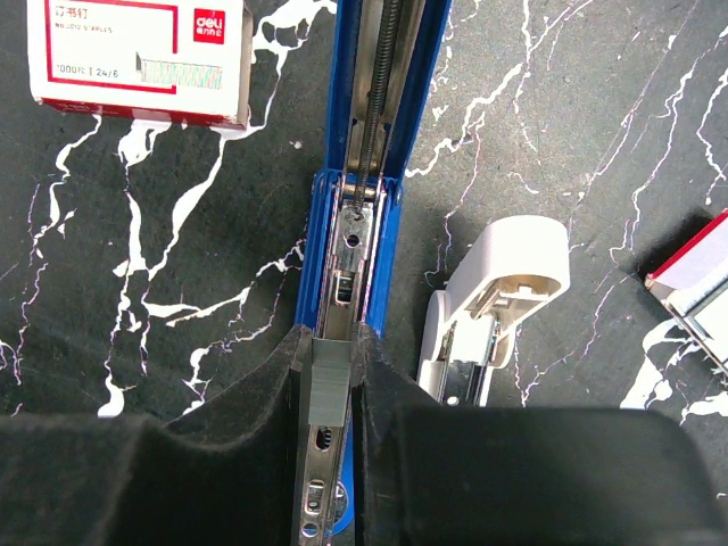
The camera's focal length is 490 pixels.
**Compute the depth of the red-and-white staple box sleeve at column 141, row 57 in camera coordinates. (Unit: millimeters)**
158

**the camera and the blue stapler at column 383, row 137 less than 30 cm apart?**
yes

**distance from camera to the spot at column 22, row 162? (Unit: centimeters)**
18

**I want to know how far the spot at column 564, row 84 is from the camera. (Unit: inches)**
7

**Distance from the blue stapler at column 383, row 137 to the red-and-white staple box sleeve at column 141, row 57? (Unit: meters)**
0.09

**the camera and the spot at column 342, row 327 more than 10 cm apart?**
yes

